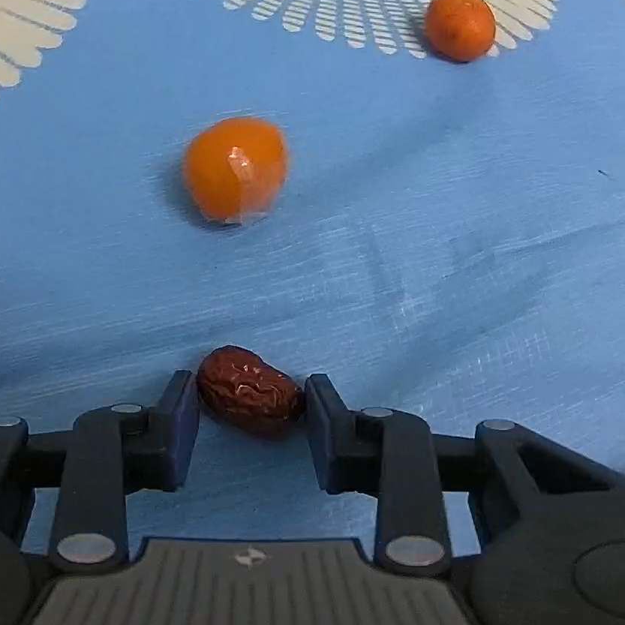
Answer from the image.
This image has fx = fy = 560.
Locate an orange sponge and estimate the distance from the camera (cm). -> Not in frame.
